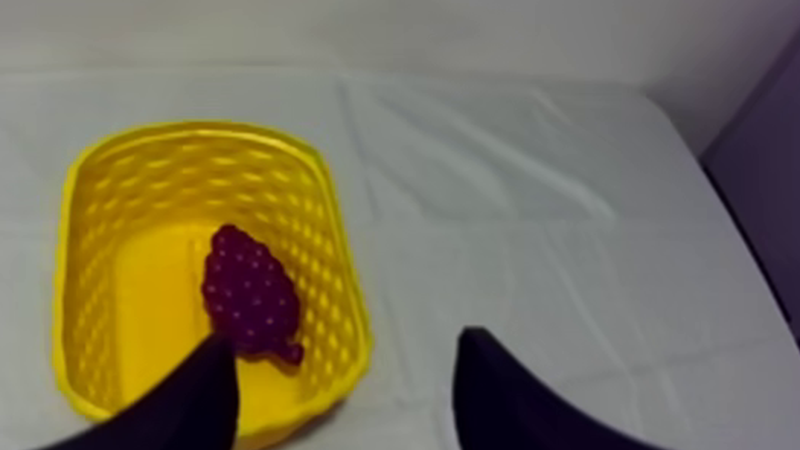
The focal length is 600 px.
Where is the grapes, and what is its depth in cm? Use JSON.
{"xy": [247, 293], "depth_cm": 38.7}
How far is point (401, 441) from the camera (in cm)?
40.0
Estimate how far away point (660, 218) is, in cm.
60.1
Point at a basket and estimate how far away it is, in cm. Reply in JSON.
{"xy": [116, 232], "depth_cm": 40.7}
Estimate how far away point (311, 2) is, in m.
0.554
